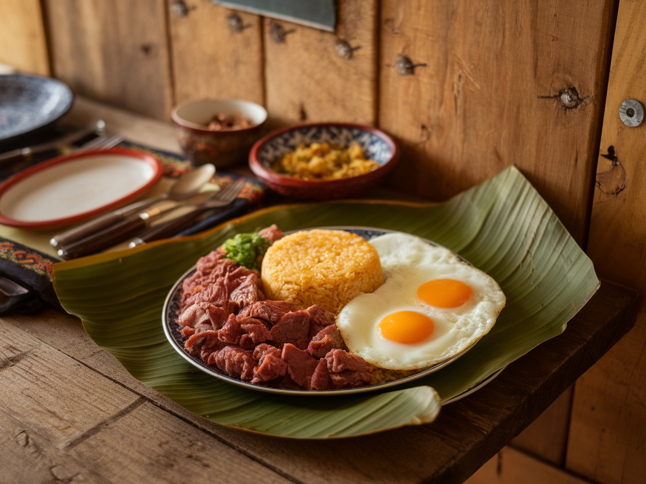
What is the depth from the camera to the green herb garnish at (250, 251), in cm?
85.4
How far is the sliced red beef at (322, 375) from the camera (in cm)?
73.6
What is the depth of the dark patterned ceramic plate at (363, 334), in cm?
74.9
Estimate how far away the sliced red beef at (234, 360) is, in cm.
74.8
